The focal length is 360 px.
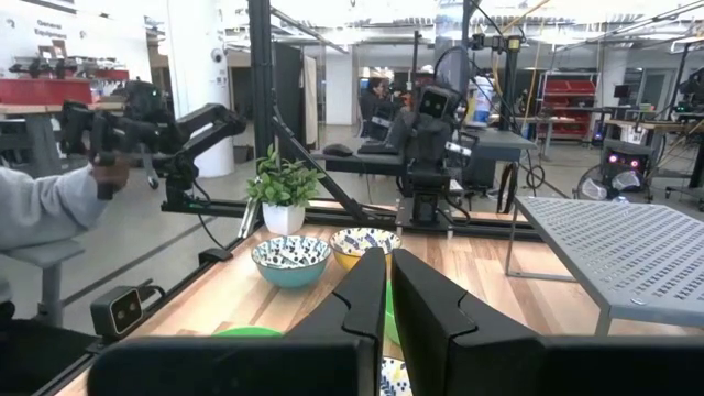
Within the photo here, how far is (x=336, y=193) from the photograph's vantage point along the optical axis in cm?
80.0

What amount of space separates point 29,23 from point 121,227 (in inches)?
81.68

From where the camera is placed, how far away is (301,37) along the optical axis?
398.8 cm

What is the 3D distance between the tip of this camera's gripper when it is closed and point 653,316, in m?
0.284

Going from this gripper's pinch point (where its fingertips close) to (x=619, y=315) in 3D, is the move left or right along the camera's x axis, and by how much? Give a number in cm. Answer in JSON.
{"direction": "right", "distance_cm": 19.9}

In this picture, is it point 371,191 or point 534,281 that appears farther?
point 371,191

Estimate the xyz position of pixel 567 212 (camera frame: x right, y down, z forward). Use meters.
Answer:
(0.297, 0.015, 0.494)

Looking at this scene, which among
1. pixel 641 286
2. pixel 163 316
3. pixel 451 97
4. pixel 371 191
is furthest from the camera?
pixel 371 191

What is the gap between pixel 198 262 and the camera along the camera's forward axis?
0.639 meters

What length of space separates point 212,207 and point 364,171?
1.988 feet

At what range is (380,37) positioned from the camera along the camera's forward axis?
3924 mm

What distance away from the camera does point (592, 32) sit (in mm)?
3920

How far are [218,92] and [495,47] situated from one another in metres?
3.116

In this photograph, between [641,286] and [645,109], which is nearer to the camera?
[641,286]

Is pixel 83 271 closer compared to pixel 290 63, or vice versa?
pixel 83 271

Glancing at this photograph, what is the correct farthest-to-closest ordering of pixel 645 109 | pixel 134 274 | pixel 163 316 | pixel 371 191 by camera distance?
pixel 645 109, pixel 134 274, pixel 371 191, pixel 163 316

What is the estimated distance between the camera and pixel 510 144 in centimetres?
119.5

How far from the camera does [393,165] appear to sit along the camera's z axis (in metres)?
1.292

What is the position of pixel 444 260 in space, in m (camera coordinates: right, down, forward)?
(0.167, 0.107, 0.660)

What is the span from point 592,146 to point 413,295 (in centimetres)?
501.1

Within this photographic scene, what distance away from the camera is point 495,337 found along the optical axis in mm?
57

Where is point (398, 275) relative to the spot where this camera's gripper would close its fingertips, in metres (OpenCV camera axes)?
(0.001, 0.001, -0.015)

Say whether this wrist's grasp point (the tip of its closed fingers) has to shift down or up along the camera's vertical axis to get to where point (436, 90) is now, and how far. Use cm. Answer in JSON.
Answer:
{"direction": "up", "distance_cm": 20.3}

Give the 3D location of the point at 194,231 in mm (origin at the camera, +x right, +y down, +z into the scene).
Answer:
(-1301, 237, 2877)

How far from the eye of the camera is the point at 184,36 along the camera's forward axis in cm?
348.4

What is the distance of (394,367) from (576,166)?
427.7 centimetres

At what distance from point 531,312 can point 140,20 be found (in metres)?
4.878
